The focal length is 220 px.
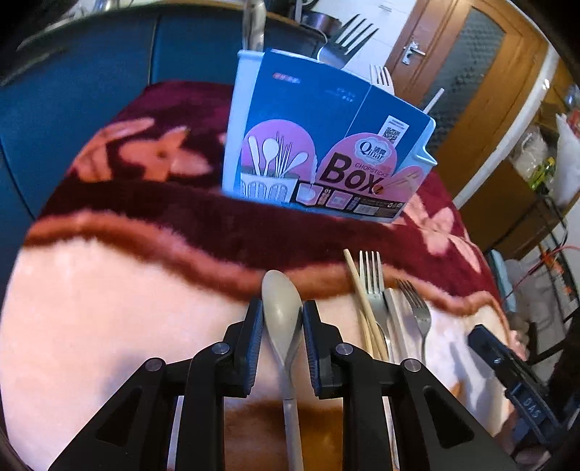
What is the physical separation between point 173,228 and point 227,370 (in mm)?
102

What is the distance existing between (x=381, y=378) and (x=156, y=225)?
0.153m

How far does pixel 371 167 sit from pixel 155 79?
541mm

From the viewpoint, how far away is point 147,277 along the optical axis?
0.115 m

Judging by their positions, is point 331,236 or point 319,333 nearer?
point 319,333

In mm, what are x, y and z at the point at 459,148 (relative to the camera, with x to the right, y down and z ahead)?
(1108, -632, 988)

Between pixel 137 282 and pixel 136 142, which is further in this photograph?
pixel 136 142

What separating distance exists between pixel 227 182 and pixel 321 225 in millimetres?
83

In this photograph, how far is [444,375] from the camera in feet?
0.421

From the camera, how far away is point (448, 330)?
0.512 feet

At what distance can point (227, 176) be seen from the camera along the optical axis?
6.45 inches

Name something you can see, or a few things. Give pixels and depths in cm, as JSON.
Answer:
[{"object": "beige spoon", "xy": [279, 290], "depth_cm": 12.4}, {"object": "white handle", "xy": [397, 319], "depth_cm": 14.3}]

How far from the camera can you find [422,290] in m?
0.173

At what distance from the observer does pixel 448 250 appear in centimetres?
22.6

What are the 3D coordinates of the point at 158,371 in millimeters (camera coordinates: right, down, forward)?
(-45, 44, 61)

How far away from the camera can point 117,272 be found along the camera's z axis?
0.359ft

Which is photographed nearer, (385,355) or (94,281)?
(94,281)

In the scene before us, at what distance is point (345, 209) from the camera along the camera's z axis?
0.192 metres
